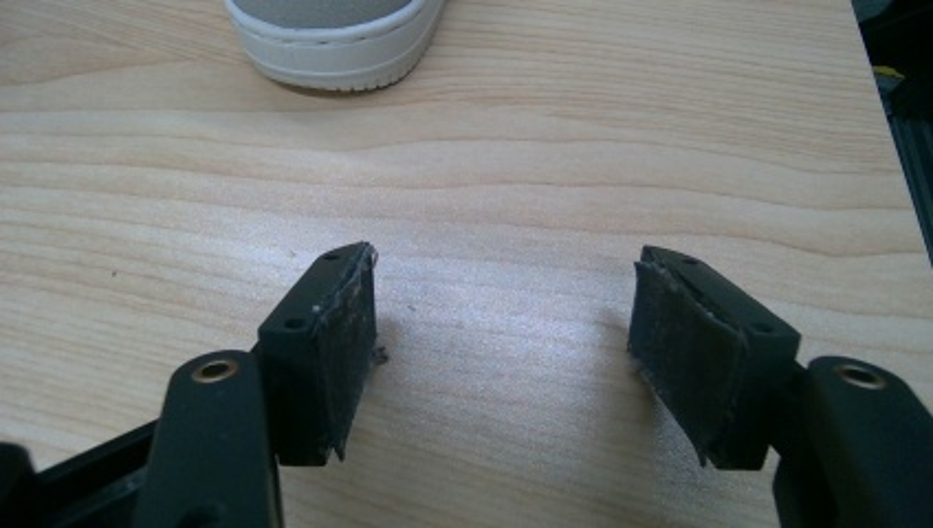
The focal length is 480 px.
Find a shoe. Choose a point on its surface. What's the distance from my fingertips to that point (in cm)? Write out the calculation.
Where the fingertips would meet: pixel (503, 291), depth ≈ 11.2 cm
Shoe: pixel (328, 45), depth ≈ 12.5 cm
Ahead = object depth − fingertip depth = 12.5 − 11.2 = 1.3 cm
Right of the fingertips ≈ -4.5 cm
Down from the fingertips ≈ -6.4 cm
Straight-line distance = √(ahead² + right² + down²) = √(1.3² + (-4.5)² + (-6.4)²) = 7.9 cm
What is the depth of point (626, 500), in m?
0.09
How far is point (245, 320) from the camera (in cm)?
10.9
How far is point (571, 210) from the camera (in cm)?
12.5
